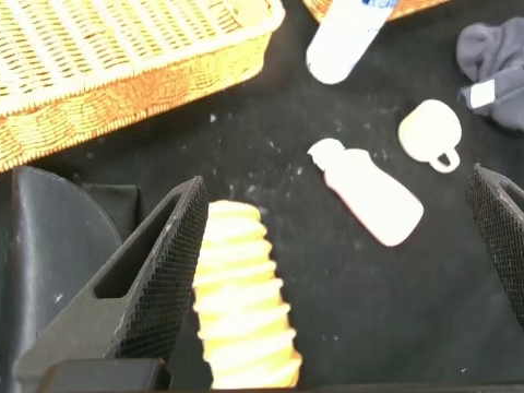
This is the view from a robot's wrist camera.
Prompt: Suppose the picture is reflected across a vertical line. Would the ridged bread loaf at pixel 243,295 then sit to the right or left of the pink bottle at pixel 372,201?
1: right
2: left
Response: 1

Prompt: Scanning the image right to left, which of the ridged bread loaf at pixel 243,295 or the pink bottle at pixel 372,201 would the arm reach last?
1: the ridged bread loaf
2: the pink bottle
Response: 1

